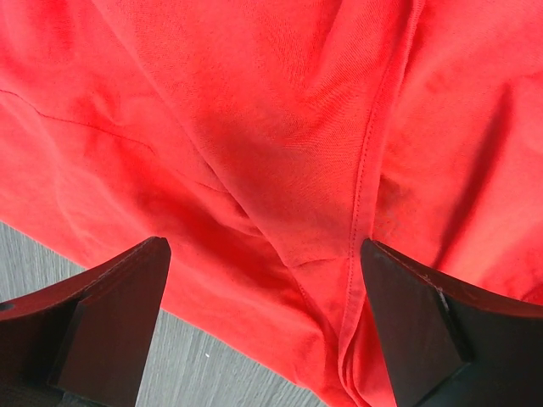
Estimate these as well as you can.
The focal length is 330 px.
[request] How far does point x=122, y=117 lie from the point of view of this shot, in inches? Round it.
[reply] About 6 in.
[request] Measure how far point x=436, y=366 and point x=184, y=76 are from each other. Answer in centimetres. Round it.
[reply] About 13 cm.
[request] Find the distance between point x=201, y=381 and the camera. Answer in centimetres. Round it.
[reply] About 26 cm.
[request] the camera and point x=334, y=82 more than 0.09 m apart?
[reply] Yes.
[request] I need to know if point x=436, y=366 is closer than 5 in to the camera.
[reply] Yes.
